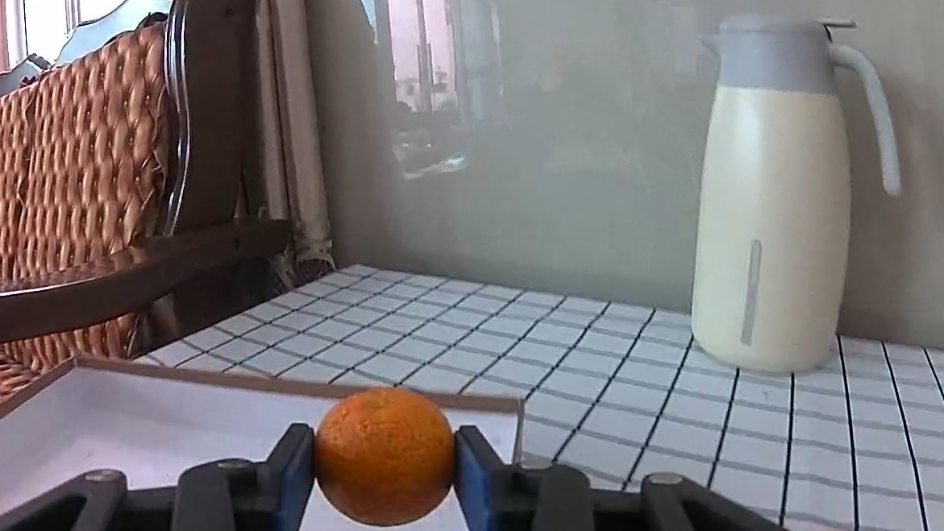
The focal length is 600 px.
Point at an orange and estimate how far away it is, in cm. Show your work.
Pixel: (383, 449)
Edges: (384, 388), (384, 525)
Size in pixels = 525 − 388 = 137 px
Physical size ≈ 3.1 cm
Depth = focal length × physical size / size in pixels = 600 × 3.1 / 137 = 13.6 cm
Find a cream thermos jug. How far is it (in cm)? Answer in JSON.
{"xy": [777, 176], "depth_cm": 36.4}
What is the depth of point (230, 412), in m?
0.384
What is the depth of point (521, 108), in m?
0.615
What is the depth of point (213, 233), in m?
0.680
